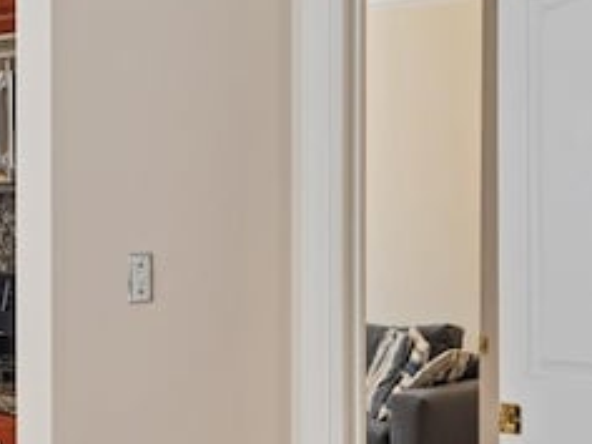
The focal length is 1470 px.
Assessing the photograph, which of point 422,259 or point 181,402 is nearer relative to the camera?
point 181,402

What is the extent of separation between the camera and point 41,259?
10.8 ft

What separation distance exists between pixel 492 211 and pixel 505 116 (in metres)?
1.56

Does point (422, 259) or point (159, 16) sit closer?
point (159, 16)

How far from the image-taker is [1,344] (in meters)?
4.62

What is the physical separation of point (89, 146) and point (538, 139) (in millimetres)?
1034

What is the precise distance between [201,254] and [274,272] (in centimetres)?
25

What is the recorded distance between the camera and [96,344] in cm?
336

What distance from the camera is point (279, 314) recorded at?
3785mm

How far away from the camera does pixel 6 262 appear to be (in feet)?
15.6

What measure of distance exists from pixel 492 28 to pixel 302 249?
1.92 meters

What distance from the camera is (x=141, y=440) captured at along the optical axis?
11.4 feet

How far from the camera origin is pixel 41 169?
10.8ft

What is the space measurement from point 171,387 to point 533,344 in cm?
86

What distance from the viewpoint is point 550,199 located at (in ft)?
11.0

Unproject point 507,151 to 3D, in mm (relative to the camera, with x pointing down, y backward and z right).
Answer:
(-165, -3472, 499)

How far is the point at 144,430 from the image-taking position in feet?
11.4

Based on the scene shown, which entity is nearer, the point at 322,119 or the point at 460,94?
the point at 322,119

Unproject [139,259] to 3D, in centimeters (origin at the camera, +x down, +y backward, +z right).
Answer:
(9, -346, -37)

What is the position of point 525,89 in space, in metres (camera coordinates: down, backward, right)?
(-0.31, -3.43, 0.53)

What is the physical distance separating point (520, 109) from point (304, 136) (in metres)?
0.60
